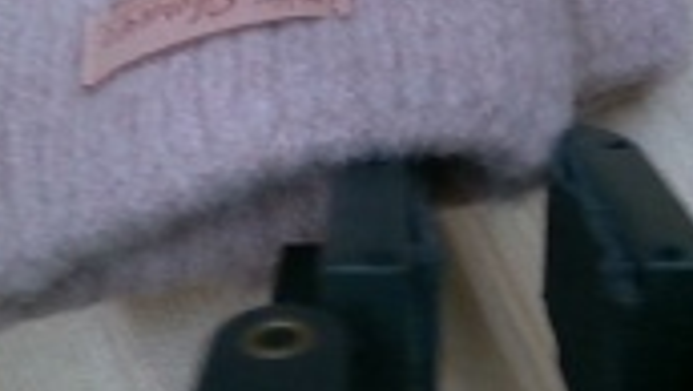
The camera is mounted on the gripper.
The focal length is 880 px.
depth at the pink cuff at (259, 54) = 87 millimeters
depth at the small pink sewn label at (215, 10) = 104 millimeters
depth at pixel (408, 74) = 87 millimeters
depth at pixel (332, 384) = 64 millimeters
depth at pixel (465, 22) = 89 millimeters
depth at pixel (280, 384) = 65 millimeters
